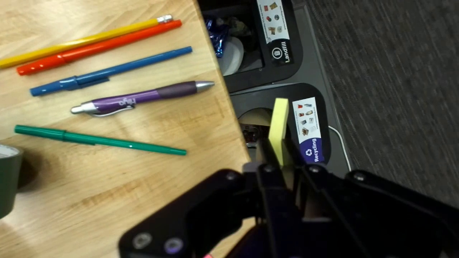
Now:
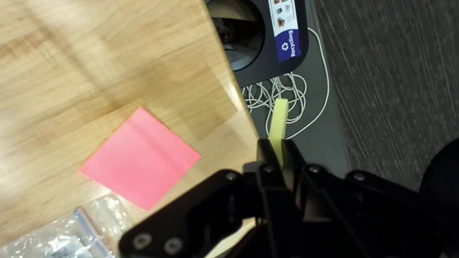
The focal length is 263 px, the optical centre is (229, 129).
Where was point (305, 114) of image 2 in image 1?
hidden
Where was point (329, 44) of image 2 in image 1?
[351, 142]
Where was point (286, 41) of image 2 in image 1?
[310, 148]
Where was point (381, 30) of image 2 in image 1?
[401, 131]
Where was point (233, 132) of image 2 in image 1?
out of view
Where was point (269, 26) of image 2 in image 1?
[295, 134]
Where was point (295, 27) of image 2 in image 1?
[318, 136]
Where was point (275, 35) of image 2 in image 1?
[300, 142]
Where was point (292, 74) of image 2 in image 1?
hidden
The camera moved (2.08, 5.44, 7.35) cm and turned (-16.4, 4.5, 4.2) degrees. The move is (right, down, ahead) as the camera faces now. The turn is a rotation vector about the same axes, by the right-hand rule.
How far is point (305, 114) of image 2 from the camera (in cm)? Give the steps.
Match in image 1: hidden, so can't triangulate
Estimated depth ≈ 149.5 cm
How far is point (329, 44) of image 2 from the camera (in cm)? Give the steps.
Match in image 1: (351, 142)
Lens distortion: small
Without the rotation = (351, 142) rotated by (16.4, -4.5, -4.2) degrees = (328, 58)
Disparity in y = 58 − 44 = 14 px
Pixels from centre = 58 − 129 = -71 px
Depth = (focal length × move down − pixels from centre × move ahead) ÷ disparity = (263 × 5.44 − (-71) × 7.35) ÷ 14 = (1430.72 − (-521.85)) ÷ 14 = 1952.57 ÷ 14 = 139.5 cm
